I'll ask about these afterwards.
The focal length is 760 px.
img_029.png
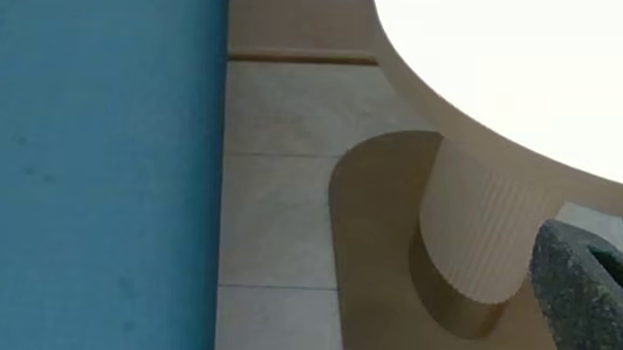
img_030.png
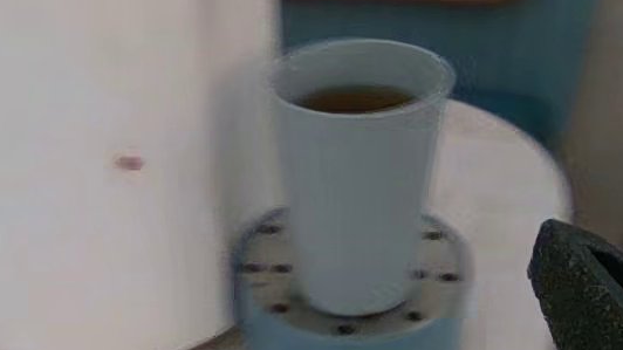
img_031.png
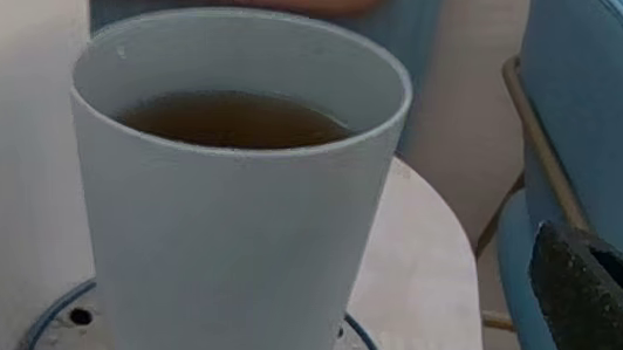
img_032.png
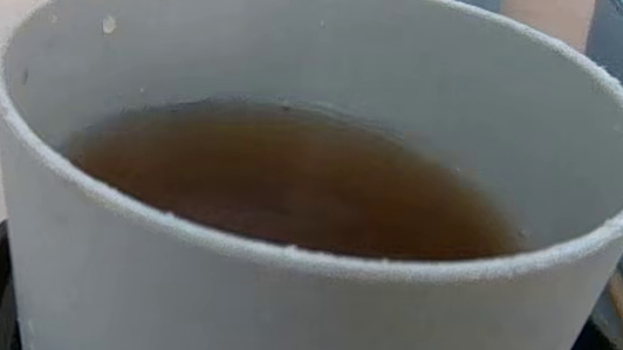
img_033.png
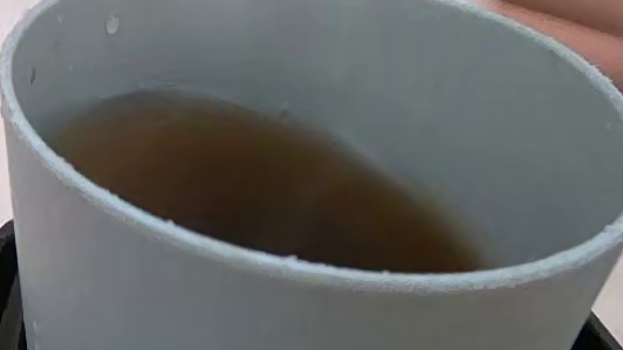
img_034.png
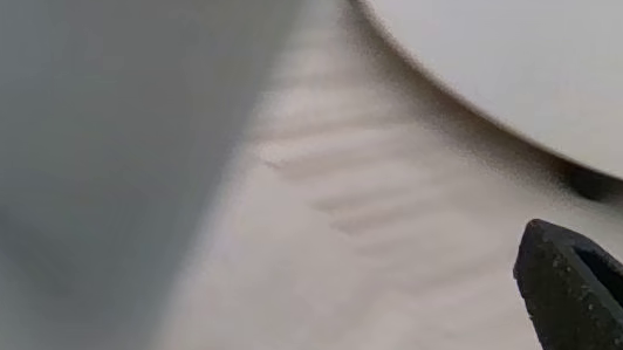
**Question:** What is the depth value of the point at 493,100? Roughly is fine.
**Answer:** 0.31 m

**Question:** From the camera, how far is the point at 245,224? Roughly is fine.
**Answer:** 0.24 m

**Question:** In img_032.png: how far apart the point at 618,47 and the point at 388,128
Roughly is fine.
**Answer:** 0.68 m

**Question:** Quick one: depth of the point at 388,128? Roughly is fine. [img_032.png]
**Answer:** 0.13 m

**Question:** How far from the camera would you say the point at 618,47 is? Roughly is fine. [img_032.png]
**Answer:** 0.75 m

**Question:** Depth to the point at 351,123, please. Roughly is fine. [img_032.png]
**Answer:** 0.13 m

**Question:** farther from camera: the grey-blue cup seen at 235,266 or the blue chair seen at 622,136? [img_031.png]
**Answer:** The blue chair

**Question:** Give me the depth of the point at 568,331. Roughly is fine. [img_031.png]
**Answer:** 0.13 m

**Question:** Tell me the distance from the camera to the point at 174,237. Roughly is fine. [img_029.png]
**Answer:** 0.68 m

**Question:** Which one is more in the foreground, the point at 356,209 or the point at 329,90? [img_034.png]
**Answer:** The point at 356,209

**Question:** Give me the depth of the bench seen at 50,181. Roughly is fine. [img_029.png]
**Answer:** 0.72 m

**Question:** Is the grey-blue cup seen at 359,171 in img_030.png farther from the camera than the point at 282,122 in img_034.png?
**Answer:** Yes

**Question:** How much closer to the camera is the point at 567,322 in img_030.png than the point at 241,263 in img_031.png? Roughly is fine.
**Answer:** 0.05 m

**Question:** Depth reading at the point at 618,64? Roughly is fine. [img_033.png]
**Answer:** 1.06 m

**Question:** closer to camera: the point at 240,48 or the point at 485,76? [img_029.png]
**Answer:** The point at 485,76

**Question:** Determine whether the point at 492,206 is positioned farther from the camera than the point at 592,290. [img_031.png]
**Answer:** Yes

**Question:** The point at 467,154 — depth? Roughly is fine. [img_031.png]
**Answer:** 1.27 m

